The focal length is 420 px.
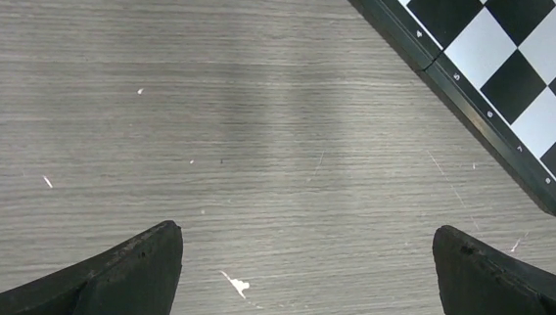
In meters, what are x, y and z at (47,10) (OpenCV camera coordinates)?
(-0.111, -0.071, 0.217)

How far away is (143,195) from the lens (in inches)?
9.52

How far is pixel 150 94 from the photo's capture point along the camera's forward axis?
0.757ft

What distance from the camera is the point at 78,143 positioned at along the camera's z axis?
0.761 ft

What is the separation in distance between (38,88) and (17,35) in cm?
2.6

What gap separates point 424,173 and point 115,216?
7.28 inches

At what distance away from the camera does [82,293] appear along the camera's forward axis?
0.289ft

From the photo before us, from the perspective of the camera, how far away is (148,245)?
0.12m

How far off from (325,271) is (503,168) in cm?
13.4

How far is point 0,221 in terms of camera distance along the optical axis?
0.24 m

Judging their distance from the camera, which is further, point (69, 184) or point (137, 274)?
point (69, 184)

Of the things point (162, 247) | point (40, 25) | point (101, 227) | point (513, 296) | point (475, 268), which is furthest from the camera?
point (101, 227)

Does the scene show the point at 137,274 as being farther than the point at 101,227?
No

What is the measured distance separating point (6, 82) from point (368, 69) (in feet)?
0.61

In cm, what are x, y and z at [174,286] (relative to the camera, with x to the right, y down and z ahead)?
(-3.5, 4.4, 14.4)

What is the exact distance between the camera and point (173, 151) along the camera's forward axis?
239 mm

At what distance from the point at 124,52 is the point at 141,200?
79 mm

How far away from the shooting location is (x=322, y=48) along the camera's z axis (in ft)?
0.77

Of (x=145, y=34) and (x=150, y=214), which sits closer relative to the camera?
(x=145, y=34)

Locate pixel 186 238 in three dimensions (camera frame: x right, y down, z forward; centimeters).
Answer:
(-5.3, 4.8, 25.0)

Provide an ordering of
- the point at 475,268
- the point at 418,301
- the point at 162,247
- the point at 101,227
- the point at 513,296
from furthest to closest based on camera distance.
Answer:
the point at 418,301, the point at 101,227, the point at 162,247, the point at 475,268, the point at 513,296

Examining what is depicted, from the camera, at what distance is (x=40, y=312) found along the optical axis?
0.248 feet

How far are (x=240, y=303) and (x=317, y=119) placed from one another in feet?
0.41
